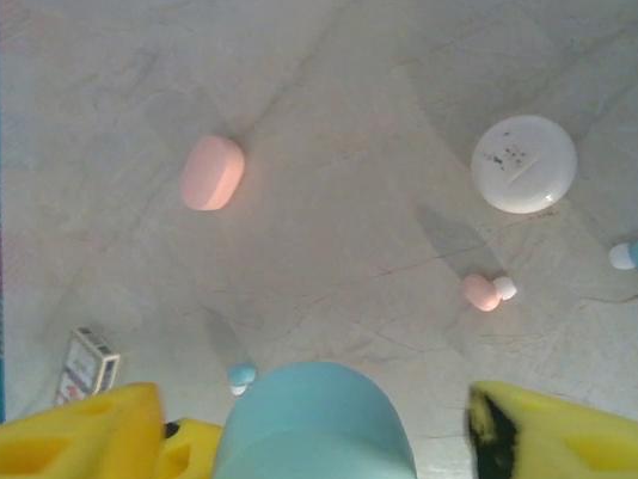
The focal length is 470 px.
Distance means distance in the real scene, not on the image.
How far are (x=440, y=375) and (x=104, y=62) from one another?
43.1 cm

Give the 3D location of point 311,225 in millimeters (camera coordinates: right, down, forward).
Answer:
(-6, -10, 325)

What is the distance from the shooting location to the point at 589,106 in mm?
234

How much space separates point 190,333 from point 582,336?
0.933ft

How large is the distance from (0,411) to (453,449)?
0.619 m

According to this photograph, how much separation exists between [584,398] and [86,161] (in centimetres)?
47.3

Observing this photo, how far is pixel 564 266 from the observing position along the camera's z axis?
240 mm

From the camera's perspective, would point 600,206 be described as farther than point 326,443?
Yes

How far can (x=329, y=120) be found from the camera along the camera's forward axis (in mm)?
317

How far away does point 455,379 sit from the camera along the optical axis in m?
0.270

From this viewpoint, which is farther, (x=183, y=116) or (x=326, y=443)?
(x=183, y=116)

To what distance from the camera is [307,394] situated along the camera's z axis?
0.088 meters

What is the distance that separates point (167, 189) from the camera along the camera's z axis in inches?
16.06

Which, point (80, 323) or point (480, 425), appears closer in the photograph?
point (480, 425)

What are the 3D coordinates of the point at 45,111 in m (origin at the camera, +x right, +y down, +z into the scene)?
(-0.315, -0.148, 0.527)

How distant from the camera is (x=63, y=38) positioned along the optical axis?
508mm

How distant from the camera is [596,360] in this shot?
0.763 feet
